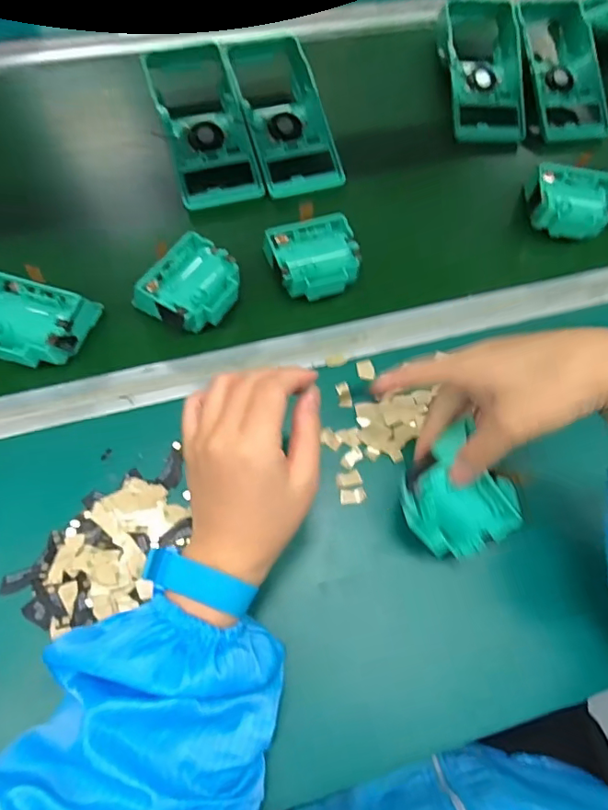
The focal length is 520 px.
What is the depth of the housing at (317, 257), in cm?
47.2
